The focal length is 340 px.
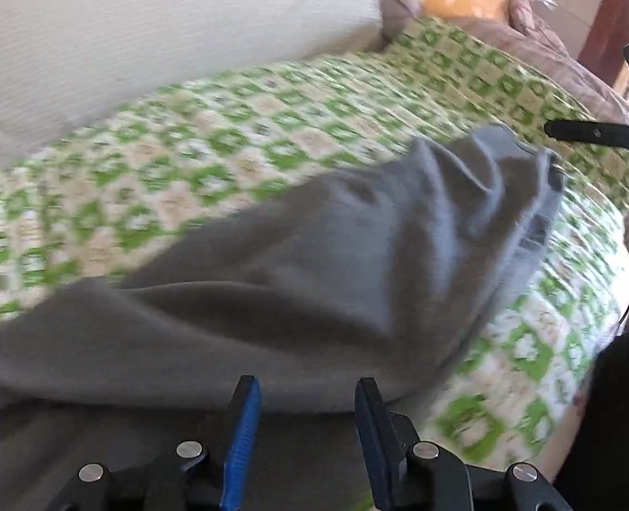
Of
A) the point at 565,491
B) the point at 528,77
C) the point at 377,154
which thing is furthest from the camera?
the point at 528,77

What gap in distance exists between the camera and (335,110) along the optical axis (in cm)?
37.0

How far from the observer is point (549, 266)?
25.7 cm

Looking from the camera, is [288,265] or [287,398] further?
[288,265]

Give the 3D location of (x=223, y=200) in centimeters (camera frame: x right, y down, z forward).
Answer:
(-7.2, -4.5, 26.2)

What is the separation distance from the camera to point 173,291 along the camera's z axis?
17.2cm

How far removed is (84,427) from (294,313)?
0.134 m

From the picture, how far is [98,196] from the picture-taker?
262 millimetres

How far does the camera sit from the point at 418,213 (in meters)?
0.241

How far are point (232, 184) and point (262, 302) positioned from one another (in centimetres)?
13.7

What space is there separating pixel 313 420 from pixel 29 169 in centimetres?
40.5

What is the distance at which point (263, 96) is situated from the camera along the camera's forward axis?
373 millimetres

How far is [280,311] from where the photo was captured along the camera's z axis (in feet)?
0.578

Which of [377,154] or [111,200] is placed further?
[377,154]

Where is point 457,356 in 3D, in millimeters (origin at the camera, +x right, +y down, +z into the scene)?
(89, 60, 189)

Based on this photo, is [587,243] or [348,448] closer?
[348,448]

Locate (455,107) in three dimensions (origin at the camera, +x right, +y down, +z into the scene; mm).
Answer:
(208, -227, 440)

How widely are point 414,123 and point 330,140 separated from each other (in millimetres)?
129

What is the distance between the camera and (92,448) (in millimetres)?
125

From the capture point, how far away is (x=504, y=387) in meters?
0.184

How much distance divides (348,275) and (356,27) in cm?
63.4

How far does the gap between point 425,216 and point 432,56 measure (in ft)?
1.529

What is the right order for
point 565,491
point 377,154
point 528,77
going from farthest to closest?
point 528,77 → point 377,154 → point 565,491
